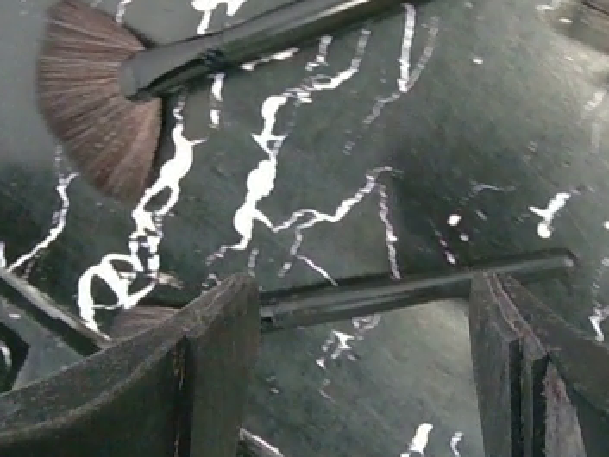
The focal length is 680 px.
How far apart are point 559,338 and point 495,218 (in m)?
0.125

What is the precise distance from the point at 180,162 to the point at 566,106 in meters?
0.139

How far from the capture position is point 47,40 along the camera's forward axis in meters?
0.258

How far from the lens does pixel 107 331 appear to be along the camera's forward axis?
0.926ft

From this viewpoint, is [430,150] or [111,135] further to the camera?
[111,135]

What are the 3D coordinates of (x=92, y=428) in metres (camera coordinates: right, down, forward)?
(-0.022, 0.021, 0.074)

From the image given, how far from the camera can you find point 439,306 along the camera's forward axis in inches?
9.05

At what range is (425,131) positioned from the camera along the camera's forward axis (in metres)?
0.221

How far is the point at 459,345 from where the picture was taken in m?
0.229

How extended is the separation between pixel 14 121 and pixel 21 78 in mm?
17

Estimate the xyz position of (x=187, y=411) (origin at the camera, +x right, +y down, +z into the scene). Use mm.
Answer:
(-17, 27, 106)

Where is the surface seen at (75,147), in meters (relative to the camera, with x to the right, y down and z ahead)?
(-0.083, -0.030, 0.260)

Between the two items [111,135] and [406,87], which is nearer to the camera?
[406,87]

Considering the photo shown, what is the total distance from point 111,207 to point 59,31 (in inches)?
2.62

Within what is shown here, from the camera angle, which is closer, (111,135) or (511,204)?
(511,204)

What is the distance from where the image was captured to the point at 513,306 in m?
0.114

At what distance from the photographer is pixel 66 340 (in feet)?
0.968

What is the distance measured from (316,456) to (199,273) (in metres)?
0.081

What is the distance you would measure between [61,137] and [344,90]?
0.352ft

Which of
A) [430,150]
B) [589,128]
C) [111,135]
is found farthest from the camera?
[111,135]

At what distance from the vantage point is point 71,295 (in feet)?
0.942

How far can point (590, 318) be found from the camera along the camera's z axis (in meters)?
0.211

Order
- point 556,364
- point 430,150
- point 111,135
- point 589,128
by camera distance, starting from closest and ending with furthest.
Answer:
point 556,364 → point 589,128 → point 430,150 → point 111,135
